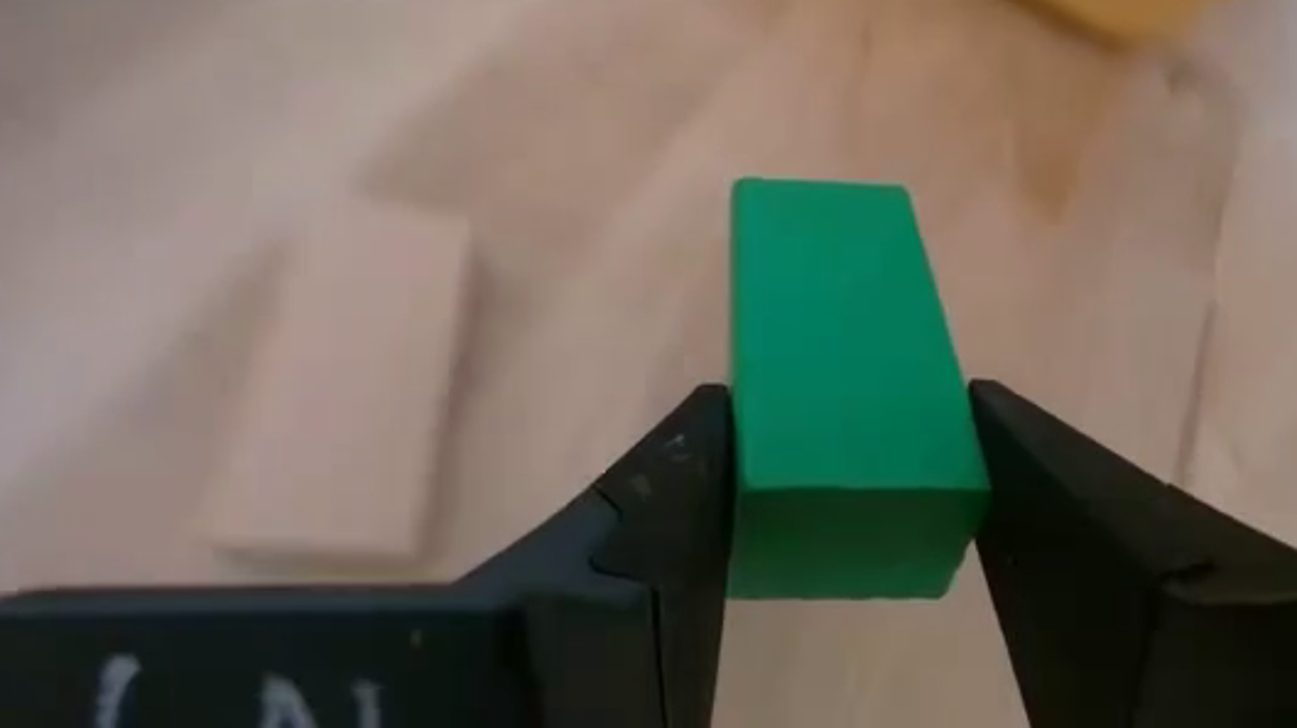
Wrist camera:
* **the green block z-depth (metres):** 0.087
* **width of the green block (metres):** 0.029
